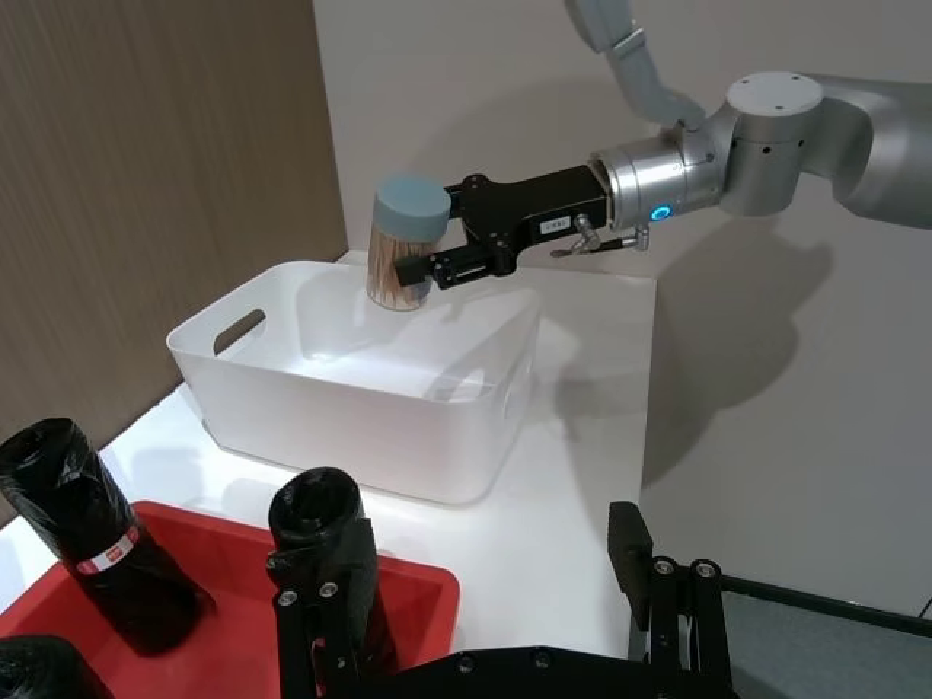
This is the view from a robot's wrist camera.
(1) How much is the width of the pale blue lid?
Solution: approximately 4.9 cm
(2) If I'm looking through this camera, how far away is the white box?
Solution: approximately 41.0 cm
